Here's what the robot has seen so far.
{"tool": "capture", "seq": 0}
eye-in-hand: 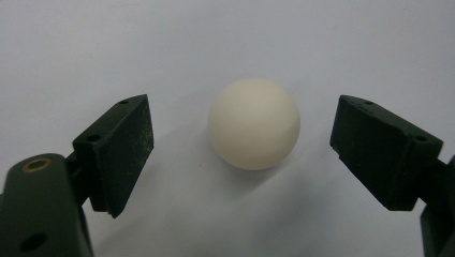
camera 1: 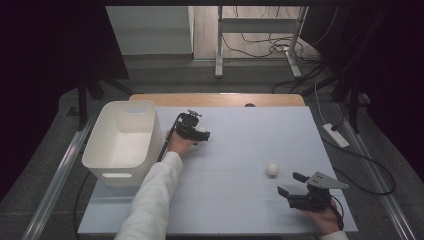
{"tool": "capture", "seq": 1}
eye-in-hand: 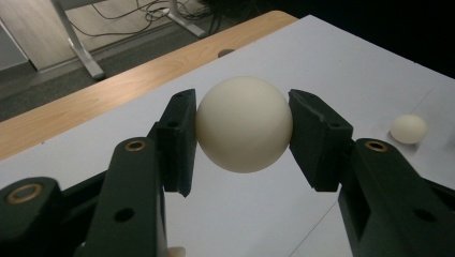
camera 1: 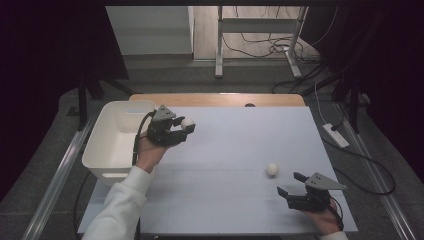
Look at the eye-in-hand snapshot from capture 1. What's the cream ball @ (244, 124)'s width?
4.3 cm
